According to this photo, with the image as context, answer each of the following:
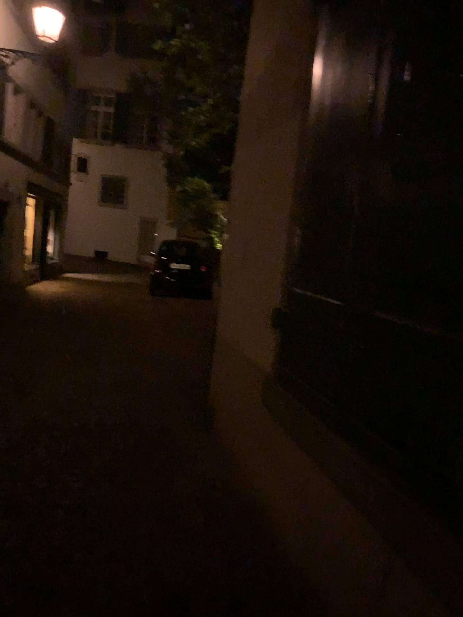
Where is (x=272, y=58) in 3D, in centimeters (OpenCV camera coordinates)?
(24, -140, 294)

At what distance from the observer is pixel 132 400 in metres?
4.82

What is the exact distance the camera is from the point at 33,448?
3.57m

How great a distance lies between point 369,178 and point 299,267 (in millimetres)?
721

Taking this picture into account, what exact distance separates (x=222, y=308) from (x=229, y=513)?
127 centimetres

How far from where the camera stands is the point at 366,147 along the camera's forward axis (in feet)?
6.08

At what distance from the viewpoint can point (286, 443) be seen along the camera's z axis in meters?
2.33

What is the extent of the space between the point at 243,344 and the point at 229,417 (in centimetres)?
52

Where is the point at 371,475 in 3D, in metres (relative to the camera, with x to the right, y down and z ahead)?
(0.44, 0.55, 1.62)

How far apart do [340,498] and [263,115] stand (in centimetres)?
220

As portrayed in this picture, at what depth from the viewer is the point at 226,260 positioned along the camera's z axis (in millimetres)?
3430

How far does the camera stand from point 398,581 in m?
1.46

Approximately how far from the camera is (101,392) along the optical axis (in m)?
4.91

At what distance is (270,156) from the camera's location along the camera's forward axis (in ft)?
9.76

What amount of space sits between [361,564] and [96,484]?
197 centimetres

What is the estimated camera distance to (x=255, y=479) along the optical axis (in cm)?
274

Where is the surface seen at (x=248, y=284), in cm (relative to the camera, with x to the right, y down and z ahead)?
(11, -11, 313)
